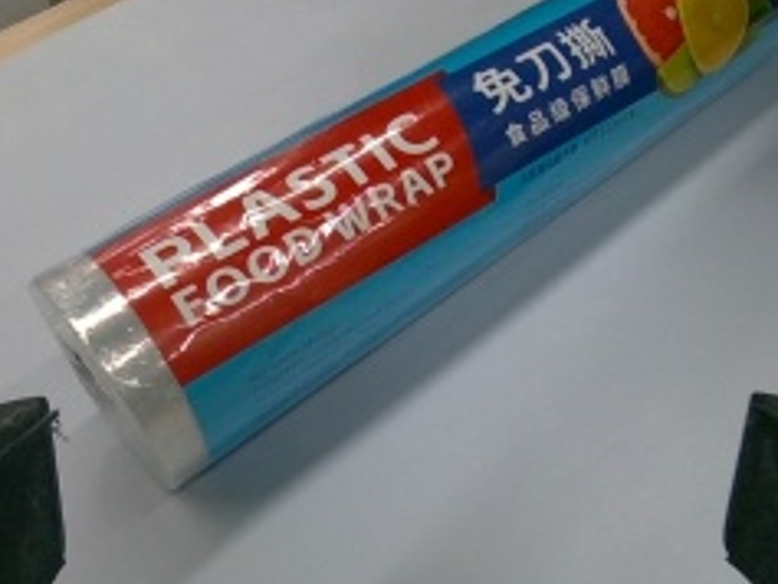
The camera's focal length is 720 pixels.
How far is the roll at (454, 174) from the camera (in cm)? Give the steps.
Actual size ≈ 5.5 cm
Edges: (391, 83), (505, 247)
Size in pixels = √((505 - 391)² + (247 - 83)²) = 200 px
Distance from the camera = focal length · actual size / size in pixels = 720 · 5.5 / 200 = 19.8 cm
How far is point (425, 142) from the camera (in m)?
0.18
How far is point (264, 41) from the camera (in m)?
0.36
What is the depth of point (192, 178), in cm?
28.4
